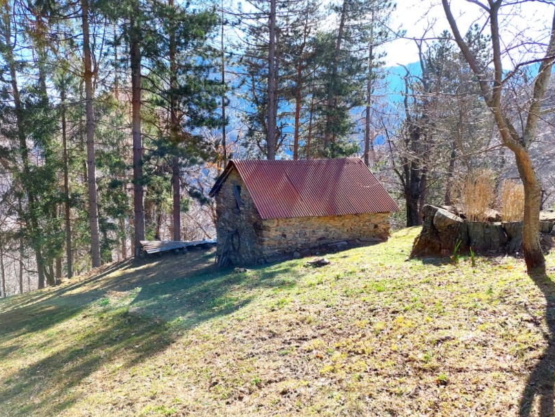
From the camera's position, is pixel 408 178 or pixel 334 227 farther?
pixel 408 178

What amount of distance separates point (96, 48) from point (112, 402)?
12.8m

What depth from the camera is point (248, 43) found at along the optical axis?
1852 cm

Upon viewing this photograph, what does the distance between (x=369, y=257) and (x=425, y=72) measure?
38.6 feet

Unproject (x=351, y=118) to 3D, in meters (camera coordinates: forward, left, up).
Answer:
(21.37, -4.12, 4.98)

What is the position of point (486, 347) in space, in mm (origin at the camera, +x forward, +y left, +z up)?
(4062, -2201, -1463)

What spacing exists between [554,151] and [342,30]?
15.6 m

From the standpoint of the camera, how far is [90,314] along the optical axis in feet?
30.8

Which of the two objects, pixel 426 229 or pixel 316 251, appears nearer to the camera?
pixel 426 229

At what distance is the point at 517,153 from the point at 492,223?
227cm

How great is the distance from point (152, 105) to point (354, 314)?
14.6 meters

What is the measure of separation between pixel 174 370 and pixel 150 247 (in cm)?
1164

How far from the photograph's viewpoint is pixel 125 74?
15026mm

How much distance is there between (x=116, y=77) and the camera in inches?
590

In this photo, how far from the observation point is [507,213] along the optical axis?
7246mm

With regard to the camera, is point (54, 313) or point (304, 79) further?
point (304, 79)

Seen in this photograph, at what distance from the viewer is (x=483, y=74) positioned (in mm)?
4519

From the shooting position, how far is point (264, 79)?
19735mm

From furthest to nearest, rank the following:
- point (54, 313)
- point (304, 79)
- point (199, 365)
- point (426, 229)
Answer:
1. point (304, 79)
2. point (54, 313)
3. point (426, 229)
4. point (199, 365)

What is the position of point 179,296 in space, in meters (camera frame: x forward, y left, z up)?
(9.38, 2.38, -2.13)

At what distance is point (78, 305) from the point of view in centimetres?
1093

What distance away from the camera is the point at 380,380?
4033mm

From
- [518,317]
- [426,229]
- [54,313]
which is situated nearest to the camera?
[518,317]
